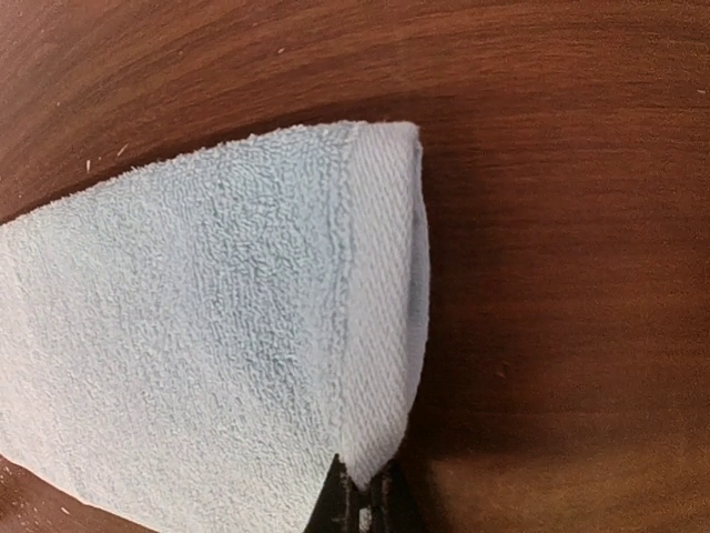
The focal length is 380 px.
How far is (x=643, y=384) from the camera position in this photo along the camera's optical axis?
0.084 meters

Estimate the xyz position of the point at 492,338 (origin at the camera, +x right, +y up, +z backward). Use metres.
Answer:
(0.035, -0.019, -0.094)

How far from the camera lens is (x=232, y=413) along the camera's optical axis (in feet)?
0.359

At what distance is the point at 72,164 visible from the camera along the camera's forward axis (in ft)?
0.421

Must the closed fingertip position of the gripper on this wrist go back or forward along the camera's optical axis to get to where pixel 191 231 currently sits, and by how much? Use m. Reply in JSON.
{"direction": "forward", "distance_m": 0.019}

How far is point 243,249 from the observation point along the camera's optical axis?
105 mm

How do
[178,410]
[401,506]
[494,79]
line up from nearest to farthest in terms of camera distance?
[401,506] → [494,79] → [178,410]

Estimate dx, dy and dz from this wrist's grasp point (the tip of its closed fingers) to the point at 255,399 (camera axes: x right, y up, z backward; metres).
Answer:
(-0.033, 0.014, -0.014)

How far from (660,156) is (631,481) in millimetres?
100

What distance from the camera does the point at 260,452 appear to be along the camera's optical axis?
10.7 centimetres

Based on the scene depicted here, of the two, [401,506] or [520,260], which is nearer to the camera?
[401,506]

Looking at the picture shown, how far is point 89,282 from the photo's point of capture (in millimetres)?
128

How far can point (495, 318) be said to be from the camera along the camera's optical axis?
0.093 metres

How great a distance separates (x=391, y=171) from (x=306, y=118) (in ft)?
0.105

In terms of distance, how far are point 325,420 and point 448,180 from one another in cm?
7.2

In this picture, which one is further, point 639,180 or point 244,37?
point 244,37

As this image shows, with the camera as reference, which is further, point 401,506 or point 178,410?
point 178,410

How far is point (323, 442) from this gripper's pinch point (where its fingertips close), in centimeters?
1.5

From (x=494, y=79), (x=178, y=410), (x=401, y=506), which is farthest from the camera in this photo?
(x=178, y=410)

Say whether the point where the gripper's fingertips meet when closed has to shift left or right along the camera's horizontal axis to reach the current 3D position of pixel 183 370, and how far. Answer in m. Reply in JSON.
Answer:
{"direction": "left", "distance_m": 0.062}

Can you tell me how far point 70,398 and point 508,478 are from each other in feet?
0.636

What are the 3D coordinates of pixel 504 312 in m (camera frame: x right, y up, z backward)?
(0.037, -0.013, -0.093)

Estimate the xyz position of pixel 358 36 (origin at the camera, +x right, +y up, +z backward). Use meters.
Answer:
(0.000, 0.066, -0.095)

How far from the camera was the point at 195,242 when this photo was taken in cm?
11.1

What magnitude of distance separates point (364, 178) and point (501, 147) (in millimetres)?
37

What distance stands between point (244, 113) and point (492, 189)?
7.6 cm

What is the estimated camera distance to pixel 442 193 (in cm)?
9.4
